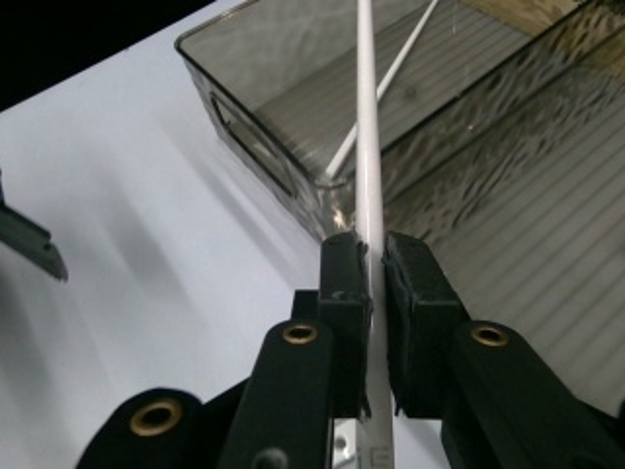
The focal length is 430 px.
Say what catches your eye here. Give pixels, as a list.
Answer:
- thin white chopstick (366, 118)

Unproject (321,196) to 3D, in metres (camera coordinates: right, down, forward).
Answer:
(0.004, -0.018, 0.196)

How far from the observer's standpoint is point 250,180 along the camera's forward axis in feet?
0.971

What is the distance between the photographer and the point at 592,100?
259 mm

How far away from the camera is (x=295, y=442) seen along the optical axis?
0.047 metres

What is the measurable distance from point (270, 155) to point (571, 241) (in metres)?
0.176

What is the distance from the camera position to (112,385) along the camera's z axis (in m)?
0.237

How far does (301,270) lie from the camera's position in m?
0.254

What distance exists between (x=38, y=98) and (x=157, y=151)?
151 millimetres

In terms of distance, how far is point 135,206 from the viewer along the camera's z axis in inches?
11.88

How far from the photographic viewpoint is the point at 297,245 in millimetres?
263

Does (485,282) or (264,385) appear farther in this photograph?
(485,282)

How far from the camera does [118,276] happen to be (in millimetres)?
274

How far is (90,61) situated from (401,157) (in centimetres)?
36.5

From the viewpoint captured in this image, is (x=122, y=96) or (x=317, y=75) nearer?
(x=317, y=75)

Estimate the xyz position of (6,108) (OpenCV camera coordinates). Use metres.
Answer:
(-0.285, -0.118, 0.405)

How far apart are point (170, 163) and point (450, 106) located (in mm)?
207

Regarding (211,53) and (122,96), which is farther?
(122,96)
